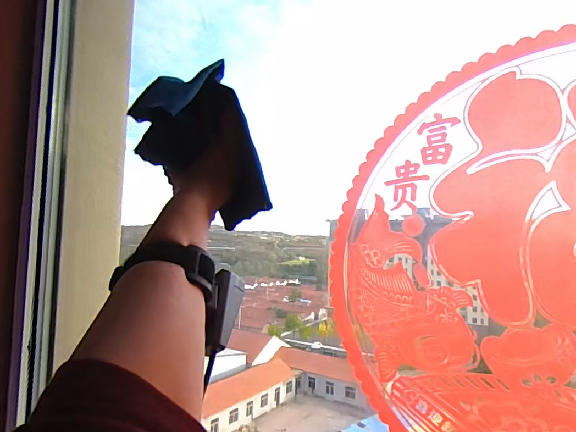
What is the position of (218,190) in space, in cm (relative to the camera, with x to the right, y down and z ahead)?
(-7.1, -2.5, 40.2)

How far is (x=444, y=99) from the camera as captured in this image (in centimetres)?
29.8

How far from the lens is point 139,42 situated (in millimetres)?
915

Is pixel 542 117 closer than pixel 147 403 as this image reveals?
No

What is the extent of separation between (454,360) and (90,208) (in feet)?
2.44

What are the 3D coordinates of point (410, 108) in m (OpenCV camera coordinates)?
(0.097, -0.085, 0.315)

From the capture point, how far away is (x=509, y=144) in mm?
270

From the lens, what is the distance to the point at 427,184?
0.30 metres

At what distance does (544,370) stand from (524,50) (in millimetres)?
208

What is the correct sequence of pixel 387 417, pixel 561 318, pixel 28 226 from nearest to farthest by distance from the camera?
pixel 561 318 < pixel 387 417 < pixel 28 226

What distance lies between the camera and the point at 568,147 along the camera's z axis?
251 millimetres

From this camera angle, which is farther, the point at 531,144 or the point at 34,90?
the point at 34,90

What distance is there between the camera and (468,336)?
0.914 feet

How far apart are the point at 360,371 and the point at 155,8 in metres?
1.01

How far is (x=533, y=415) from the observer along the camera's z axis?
0.830 feet

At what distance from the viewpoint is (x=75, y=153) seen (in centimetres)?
77.3

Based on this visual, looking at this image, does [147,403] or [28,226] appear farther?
[28,226]

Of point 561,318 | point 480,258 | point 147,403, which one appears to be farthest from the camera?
point 480,258

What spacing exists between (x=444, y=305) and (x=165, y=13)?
1029mm

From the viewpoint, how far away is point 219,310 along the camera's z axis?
1.092ft

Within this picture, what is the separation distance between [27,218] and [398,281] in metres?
0.69

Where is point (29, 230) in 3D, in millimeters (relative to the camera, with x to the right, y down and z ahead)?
(-464, 25, 704)

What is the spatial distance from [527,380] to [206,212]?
0.875ft
